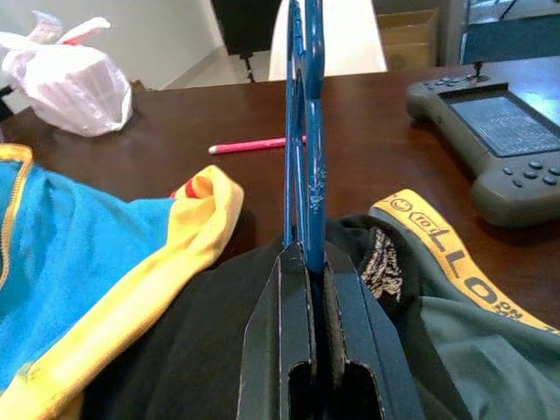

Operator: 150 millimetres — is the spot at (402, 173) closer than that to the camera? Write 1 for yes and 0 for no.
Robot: 0
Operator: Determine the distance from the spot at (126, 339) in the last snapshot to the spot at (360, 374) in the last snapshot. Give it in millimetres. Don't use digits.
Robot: One hundred seventy-nine millimetres.
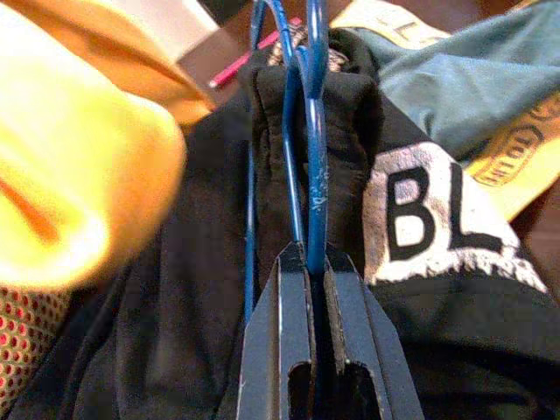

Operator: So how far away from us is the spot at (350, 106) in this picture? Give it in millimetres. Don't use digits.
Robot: One hundred thirty-five millimetres.
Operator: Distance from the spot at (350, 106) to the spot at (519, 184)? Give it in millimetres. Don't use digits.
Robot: One hundred sixteen millimetres.
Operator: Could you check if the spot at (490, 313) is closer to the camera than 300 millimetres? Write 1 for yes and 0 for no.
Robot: 1
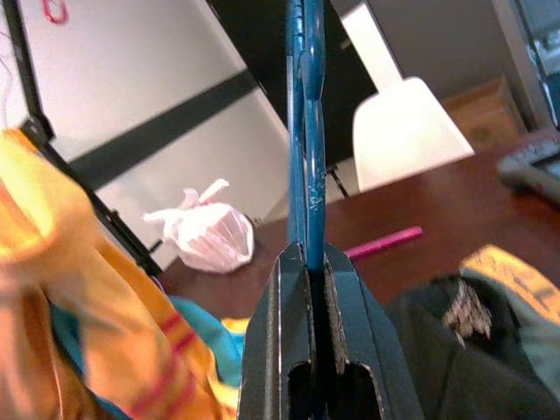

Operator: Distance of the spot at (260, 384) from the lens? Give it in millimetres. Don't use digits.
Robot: Sixty-two millimetres.
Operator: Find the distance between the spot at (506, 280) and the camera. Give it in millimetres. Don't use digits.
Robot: Two hundred sixty millimetres.
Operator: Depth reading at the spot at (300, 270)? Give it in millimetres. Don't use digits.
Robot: Eighty-five millimetres.
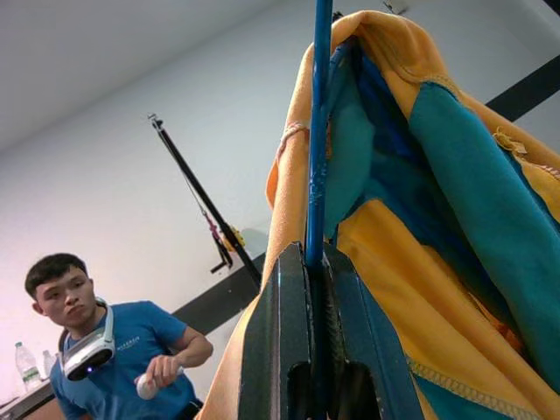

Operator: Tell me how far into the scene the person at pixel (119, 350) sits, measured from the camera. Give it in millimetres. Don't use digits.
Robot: One thousand nineteen millimetres.
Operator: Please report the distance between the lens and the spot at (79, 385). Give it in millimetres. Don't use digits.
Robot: One thousand seventeen millimetres.
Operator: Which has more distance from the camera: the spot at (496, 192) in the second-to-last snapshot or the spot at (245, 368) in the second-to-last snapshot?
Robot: The spot at (496, 192) in the second-to-last snapshot.
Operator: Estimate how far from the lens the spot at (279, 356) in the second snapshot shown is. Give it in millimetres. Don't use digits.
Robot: Sixty-six millimetres.
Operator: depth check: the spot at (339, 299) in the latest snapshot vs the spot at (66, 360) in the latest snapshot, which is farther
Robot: The spot at (66, 360) in the latest snapshot.
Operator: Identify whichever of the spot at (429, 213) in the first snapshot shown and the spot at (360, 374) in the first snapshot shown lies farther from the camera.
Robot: The spot at (429, 213) in the first snapshot shown.
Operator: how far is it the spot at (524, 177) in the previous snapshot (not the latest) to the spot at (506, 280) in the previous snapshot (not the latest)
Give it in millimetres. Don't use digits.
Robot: One hundred sixty-three millimetres.
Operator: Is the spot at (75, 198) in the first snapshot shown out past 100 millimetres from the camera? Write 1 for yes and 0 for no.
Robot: 1
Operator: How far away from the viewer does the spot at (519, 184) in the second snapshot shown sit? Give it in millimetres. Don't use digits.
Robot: One hundred eighty-seven millimetres.
